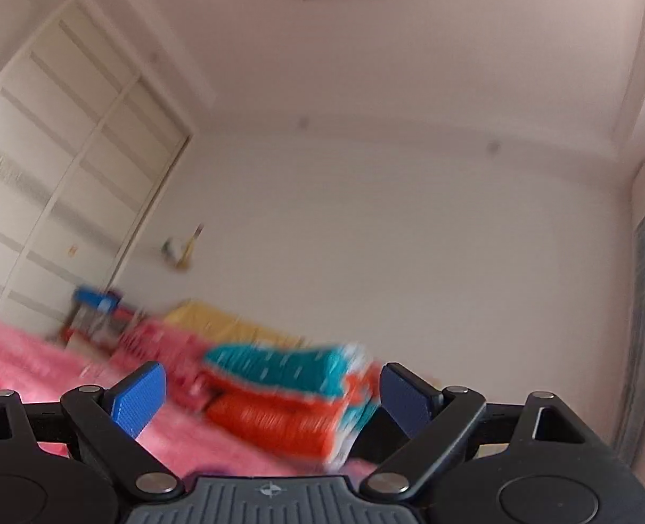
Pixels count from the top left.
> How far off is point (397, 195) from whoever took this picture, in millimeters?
2347 millimeters
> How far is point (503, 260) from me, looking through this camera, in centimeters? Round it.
200 centimeters
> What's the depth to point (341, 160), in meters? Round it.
2.58 meters
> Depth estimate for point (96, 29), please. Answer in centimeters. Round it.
207 centimeters
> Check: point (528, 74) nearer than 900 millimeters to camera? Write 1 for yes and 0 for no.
0
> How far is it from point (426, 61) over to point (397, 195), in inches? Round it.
32 inches
